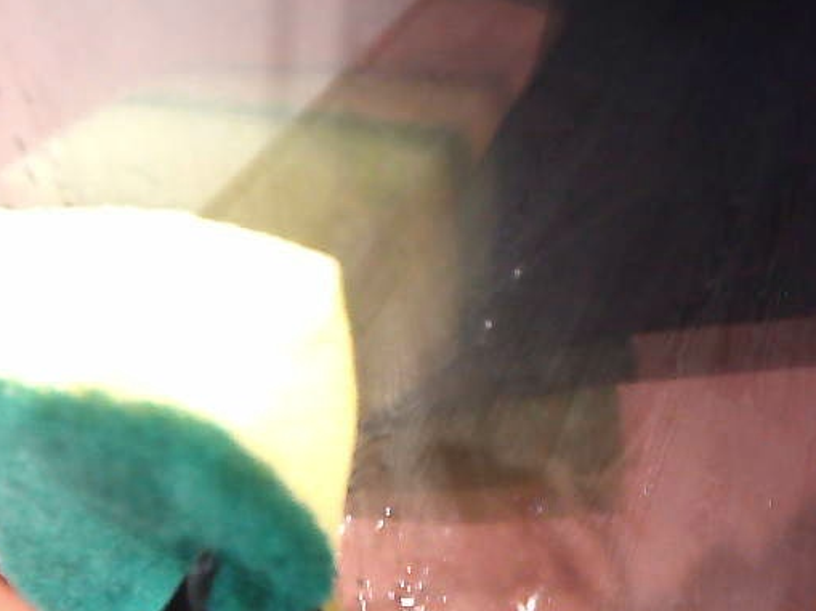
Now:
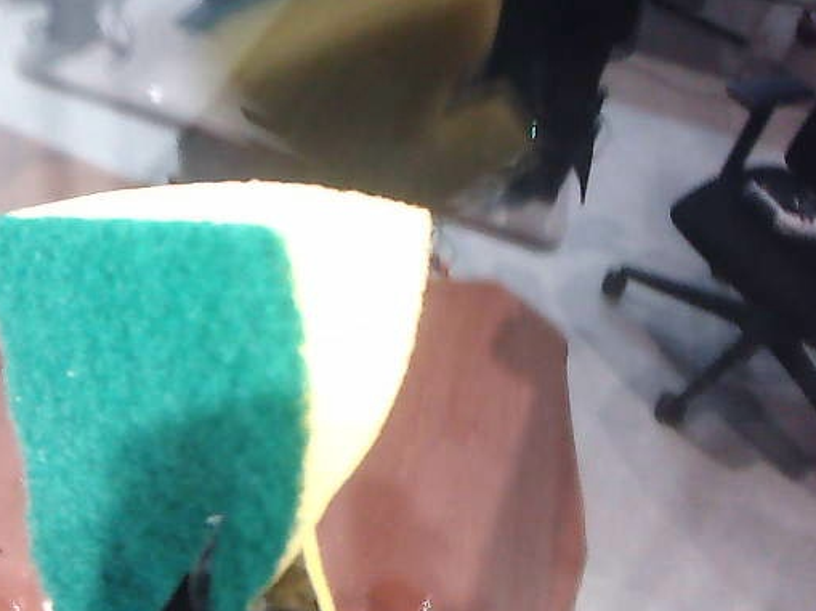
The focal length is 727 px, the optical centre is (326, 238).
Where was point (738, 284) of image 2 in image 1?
out of view
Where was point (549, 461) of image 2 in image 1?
out of view
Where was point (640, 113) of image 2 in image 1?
out of view
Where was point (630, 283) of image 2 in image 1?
out of view
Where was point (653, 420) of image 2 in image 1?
out of view
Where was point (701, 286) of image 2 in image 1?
out of view
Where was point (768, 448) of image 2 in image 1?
out of view
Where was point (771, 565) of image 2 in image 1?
out of view
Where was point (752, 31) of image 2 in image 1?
out of view
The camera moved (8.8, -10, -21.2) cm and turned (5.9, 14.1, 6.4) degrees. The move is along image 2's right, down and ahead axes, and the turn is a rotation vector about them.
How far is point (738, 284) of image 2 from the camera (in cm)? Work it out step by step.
Match in image 1: out of view, so can't triangulate
Depth ≈ 148.0 cm
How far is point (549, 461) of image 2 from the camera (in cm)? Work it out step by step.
Match in image 1: out of view, so can't triangulate
Depth ≈ 65.9 cm
